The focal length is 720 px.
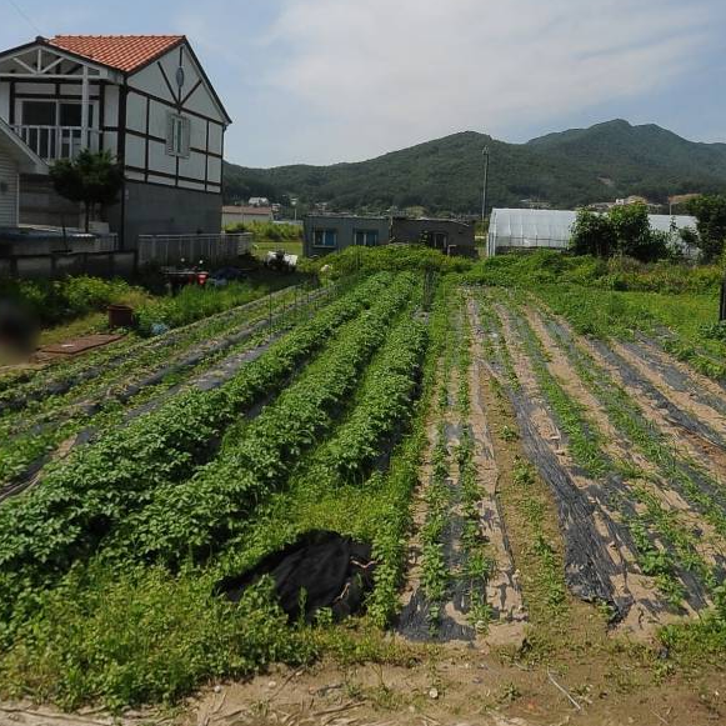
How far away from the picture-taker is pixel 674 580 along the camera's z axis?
5330 mm

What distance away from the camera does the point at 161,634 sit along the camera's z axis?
4706mm

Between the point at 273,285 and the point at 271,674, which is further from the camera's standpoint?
the point at 273,285

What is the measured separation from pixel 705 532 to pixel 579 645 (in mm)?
2189

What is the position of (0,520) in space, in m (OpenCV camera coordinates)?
(-2.59, 1.08, 5.80)

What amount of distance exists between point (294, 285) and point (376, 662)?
955 inches

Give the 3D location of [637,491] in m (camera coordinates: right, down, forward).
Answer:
(2.72, 1.22, 7.04)

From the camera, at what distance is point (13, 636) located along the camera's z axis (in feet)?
15.8

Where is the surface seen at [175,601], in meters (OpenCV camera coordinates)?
(-1.15, 1.47, 5.06)

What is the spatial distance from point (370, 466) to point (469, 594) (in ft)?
8.45

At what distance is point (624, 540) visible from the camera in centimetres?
603

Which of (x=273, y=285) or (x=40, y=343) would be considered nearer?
(x=40, y=343)

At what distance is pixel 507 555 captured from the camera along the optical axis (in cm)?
590

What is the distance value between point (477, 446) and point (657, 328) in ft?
35.9

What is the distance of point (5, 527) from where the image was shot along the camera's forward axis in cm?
571

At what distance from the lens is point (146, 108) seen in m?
30.2

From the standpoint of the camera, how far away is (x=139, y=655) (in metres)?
4.51

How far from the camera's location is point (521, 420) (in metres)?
9.66

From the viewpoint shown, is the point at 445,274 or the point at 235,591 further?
the point at 445,274

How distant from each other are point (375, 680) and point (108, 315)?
14965 millimetres

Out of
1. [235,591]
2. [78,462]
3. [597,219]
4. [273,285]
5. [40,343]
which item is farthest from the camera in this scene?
[597,219]

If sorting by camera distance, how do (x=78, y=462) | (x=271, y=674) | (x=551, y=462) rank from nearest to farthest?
1. (x=271, y=674)
2. (x=78, y=462)
3. (x=551, y=462)

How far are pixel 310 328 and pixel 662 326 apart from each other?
895 cm
